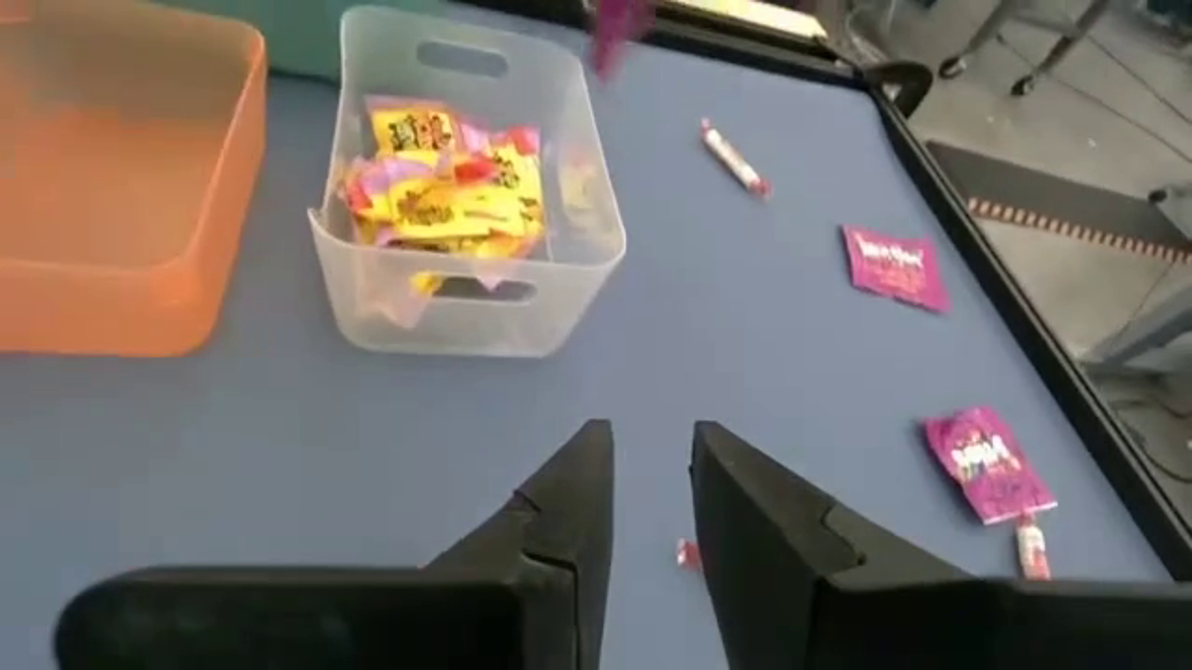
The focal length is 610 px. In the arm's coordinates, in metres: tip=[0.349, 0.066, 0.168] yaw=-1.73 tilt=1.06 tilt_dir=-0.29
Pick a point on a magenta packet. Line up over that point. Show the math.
Magenta packet: at (975, 445)
Spot straight below the gripper: (526, 656)
Offset right in the image ≈ 0.278 m
Offset up in the image ≈ 0.135 m
Image right, in the arm's axes = (cos(yaw), sin(yaw)) = (cos(-1.73), sin(-1.73)) = (-0.159, -0.987)
Image up, in the arm's axes = (-sin(yaw), cos(yaw)) = (0.987, -0.159)
Move = offset right · image right + offset up · image up = 0.278 · (-0.159, -0.987) + 0.135 · (0.987, -0.159) = (0.089, -0.296) m
Goal = tip + move = (0.349, 0.066) + (0.089, -0.296) = (0.438, -0.230) m
Distance to move = √(0.089² + (-0.296)²) = 0.309 m
Lined up before the move (within 0.02 m)? 0.309 ≥ 0.02, so no
